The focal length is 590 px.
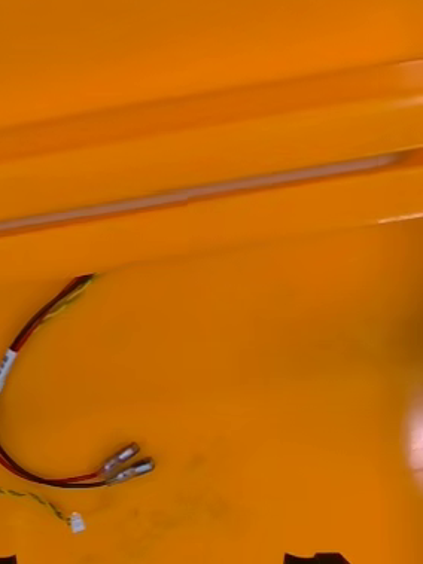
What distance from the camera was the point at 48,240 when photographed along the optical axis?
156 millimetres

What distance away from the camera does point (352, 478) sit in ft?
0.900

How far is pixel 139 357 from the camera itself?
0.241 m

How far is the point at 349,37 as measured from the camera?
212 millimetres

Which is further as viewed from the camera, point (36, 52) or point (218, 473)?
point (218, 473)

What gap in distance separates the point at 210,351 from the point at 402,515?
128mm

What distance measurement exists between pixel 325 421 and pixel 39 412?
12.4 centimetres

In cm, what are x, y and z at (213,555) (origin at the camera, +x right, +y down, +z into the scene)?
(0.1, 13.1, 28.1)

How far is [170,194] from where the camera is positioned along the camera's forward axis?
159 mm

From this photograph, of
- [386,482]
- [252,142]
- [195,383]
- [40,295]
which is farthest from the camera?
[386,482]

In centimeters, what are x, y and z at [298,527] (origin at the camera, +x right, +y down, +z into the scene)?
(4.1, 11.6, 28.0)

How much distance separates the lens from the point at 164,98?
210mm

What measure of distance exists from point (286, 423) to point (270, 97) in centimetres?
13.8

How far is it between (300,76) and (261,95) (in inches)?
0.69

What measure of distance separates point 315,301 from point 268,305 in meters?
0.019

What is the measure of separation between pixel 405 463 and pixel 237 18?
203mm

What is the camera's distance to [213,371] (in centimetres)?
24.8

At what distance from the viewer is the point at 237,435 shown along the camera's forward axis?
10.22 inches

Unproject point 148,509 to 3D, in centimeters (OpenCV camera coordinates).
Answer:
(-2.9, 10.5, 26.7)

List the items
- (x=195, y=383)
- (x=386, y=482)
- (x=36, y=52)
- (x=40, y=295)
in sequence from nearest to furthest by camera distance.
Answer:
(x=36, y=52), (x=40, y=295), (x=195, y=383), (x=386, y=482)

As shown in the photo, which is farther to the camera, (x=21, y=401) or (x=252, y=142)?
(x=21, y=401)

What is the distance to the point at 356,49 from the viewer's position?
213 mm

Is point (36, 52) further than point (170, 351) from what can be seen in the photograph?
No
